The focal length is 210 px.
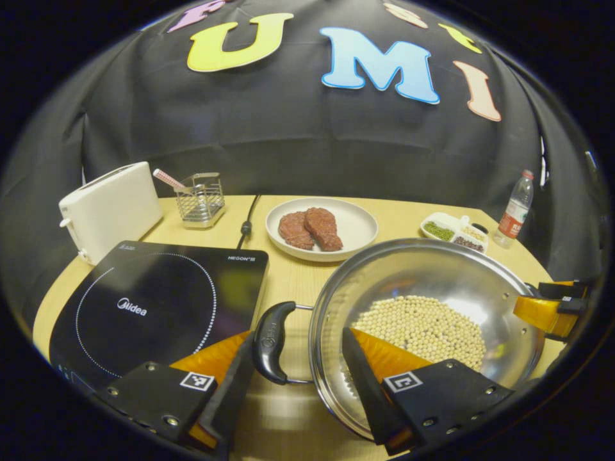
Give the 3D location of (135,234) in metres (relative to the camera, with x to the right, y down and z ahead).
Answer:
(-0.376, 0.007, 0.331)

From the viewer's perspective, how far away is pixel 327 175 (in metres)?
0.558

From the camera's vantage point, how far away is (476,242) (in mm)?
327

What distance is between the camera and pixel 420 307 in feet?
0.714

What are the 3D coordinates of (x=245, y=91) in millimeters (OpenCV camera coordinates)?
(-168, -436, 421)

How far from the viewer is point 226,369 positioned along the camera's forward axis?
78 millimetres

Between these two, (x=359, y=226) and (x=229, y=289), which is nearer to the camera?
(x=229, y=289)

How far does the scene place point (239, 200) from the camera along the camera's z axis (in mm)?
548

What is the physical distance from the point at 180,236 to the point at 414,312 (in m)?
0.452

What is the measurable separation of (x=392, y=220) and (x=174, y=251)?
43.4cm

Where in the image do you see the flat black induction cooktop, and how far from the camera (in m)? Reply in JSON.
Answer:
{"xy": [155, 307], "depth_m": 0.151}

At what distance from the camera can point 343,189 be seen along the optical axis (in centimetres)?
58.0

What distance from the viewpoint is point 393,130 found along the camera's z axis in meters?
0.467

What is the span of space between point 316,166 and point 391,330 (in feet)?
1.595

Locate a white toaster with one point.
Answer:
(110, 208)

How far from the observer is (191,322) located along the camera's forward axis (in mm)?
147

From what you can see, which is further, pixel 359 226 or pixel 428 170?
pixel 428 170

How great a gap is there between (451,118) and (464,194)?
0.288 meters

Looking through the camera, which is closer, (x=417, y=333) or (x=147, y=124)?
(x=417, y=333)
